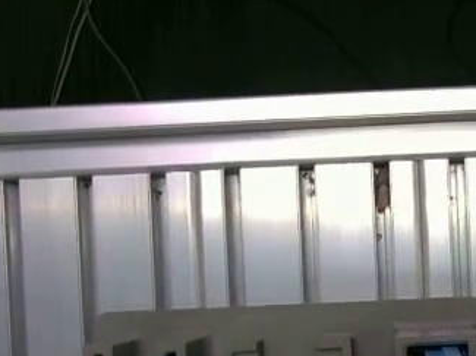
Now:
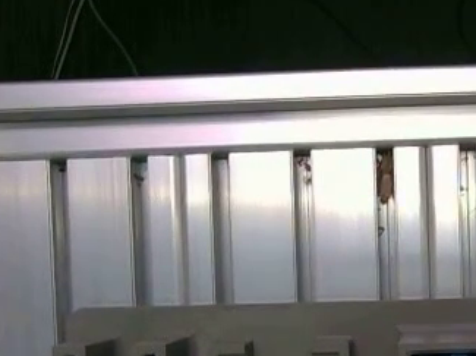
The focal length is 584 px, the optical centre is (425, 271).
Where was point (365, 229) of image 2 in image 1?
[364, 236]
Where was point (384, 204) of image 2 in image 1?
[381, 213]
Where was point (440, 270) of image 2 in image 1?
[432, 272]
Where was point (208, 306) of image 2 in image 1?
[222, 309]
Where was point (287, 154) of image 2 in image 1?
[293, 169]
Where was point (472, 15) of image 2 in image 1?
[462, 29]
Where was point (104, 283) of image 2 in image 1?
[127, 289]
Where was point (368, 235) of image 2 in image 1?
[367, 241]
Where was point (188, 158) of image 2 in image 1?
[202, 174]
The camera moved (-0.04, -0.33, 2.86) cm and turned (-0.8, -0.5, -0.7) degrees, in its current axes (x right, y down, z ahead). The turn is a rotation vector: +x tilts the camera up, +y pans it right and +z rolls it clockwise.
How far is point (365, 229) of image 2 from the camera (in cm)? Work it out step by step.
In image 1: (364, 236)
Lens distortion: small
Without the rotation = (364, 236) rotated by (0.8, 0.5, 0.7) degrees = (370, 227)
Parallax in x = 370 - 365 = 5 px, too small to triangulate
Depth by eye ≈ 28.0 cm
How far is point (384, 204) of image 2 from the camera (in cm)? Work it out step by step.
In image 1: (381, 213)
Lens distortion: small
Without the rotation = (381, 213) rotated by (0.8, 0.5, 0.7) degrees = (387, 204)
Parallax in x = 387 - 384 = 3 px, too small to triangulate
Depth by eye ≈ 28.5 cm
